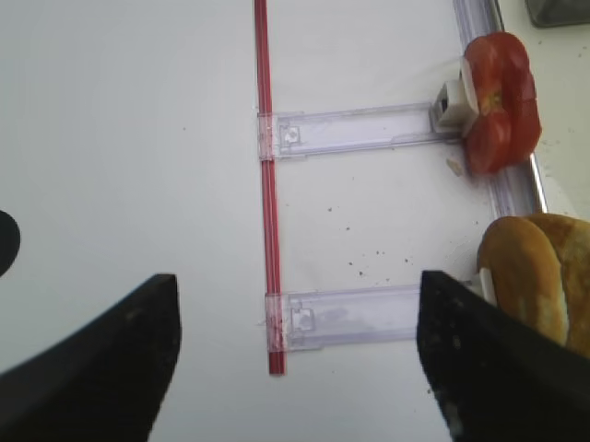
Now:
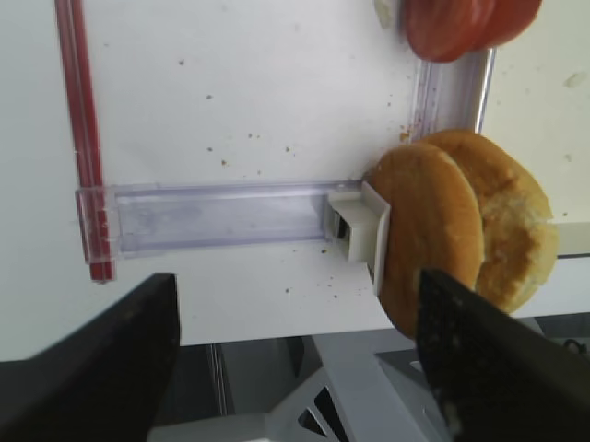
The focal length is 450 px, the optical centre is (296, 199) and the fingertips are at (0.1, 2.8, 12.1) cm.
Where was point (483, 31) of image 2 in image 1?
[511, 143]
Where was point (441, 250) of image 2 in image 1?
[525, 266]
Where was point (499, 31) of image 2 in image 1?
[522, 144]
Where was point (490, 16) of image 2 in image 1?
[510, 135]
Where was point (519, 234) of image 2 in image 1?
out of view
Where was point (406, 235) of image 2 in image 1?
[504, 280]
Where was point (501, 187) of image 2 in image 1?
[566, 232]
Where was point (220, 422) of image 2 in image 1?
out of view
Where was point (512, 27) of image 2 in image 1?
[528, 138]
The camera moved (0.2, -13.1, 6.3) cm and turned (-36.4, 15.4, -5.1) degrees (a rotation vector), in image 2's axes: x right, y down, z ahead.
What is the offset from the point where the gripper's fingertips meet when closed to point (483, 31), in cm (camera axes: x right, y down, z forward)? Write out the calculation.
Same point in image 1: (511, 143)
Lens distortion: small
Without the rotation = (511, 143) rotated by (36.4, -15.4, 5.1) degrees = (436, -178)
Parallax in y = -178 - 31 = -209 px
Pixels from centre = -178 - 199 = -377 px
Depth = (focal length * move down - pixels from centre * move ahead) / parallax = (450 * (-13.1) - (-377) * 6.3) / (-209) = (-5895 - (-2375.1)) / (-209) = -3519.9 / (-209) = 16.8 cm
Right of the camera = (x - centre x) * depth / focal length = (483 - 296) * 16.8 / 450 = 7.0 cm
Down from the camera = (y - centre y) * depth / focal length = (31 - 199) * 16.8 / 450 = -6.3 cm
From the fingertips = (right, down, depth) - fingertips = (7.0, -6.3, 16.8) - (0.1, 2.8, 12.1) = (6.9, -9.1, 4.7) cm
Would closing now pinch that exact spot? no
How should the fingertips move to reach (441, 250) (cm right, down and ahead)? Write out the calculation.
Same point in image 1: (525, 266)
Lens distortion: small
Without the rotation = (525, 266) rotated by (36.4, -15.4, 5.1) degrees = (406, -16)
Parallax in y = -16 - 250 = -266 px
Pixels from centre = -16 - 199 = -215 px
Depth = (focal length * move down - pixels from centre * move ahead) / parallax = (450 * (-13.1) - (-215) * 6.3) / (-266) = (-5895 - (-1354.5)) / (-266) = -4540.5 / (-266) = 17.1 cm
Right of the camera = (x - centre x) * depth / focal length = (441 - 296) * 17.1 / 450 = 5.5 cm
Down from the camera = (y - centre y) * depth / focal length = (250 - 199) * 17.1 / 450 = 1.9 cm
From the fingertips = (right, down, depth) - fingertips = (5.5, 1.9, 17.1) - (0.1, 2.8, 12.1) = (5.4, -0.9, 5.0) cm
Would closing now pinch that exact spot? no
